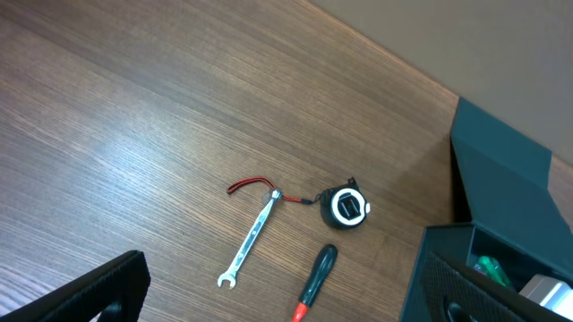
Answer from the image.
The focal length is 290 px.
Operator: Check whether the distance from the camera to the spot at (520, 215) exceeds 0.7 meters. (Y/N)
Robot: N
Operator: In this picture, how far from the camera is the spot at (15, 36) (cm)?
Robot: Estimated at 34.6 centimeters.
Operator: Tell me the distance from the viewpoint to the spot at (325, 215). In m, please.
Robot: Looks like 0.371 meters.
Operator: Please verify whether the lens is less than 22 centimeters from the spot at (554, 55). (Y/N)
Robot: N
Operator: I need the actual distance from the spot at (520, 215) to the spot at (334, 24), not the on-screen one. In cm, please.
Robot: Around 39.4 centimeters, point to point.
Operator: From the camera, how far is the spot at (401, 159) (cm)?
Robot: Estimated at 43.5 centimeters.
